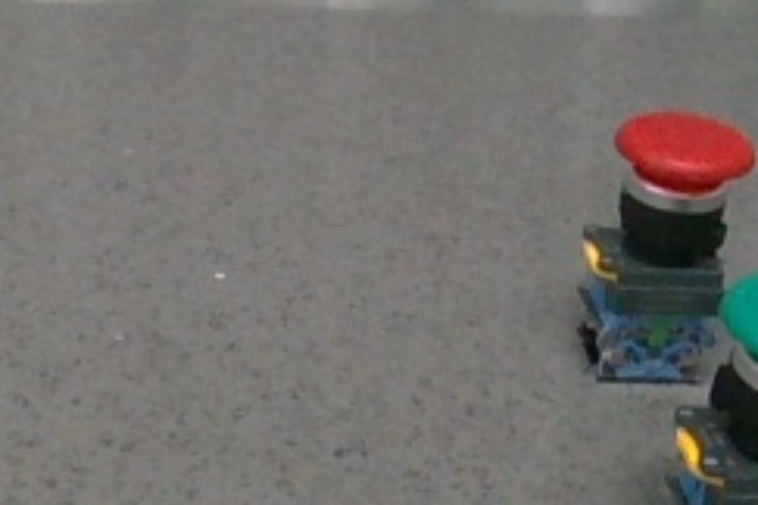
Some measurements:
**From this photo, how wide is the red cap at x=681, y=151?**
3.6 centimetres

